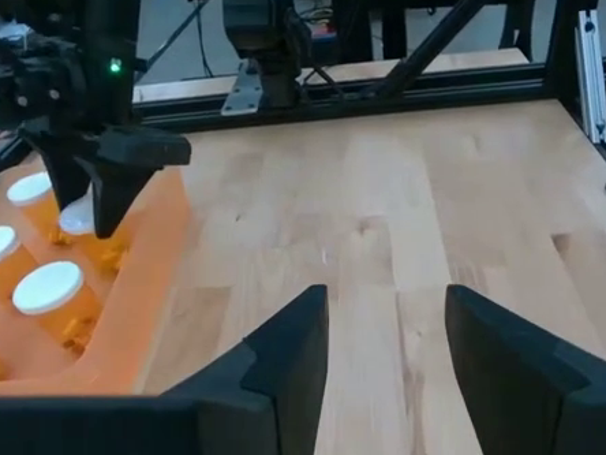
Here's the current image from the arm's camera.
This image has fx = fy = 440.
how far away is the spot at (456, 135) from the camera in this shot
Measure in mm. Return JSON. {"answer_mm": 512}
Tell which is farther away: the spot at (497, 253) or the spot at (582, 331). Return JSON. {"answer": "spot at (497, 253)"}
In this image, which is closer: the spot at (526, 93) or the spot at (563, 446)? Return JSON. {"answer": "spot at (563, 446)"}
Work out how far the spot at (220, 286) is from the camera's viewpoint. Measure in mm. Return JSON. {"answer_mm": 396}
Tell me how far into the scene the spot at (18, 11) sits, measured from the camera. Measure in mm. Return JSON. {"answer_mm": 290}
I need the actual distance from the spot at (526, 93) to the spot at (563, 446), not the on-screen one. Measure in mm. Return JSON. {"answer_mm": 581}
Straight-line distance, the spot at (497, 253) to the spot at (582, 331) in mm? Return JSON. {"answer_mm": 92}
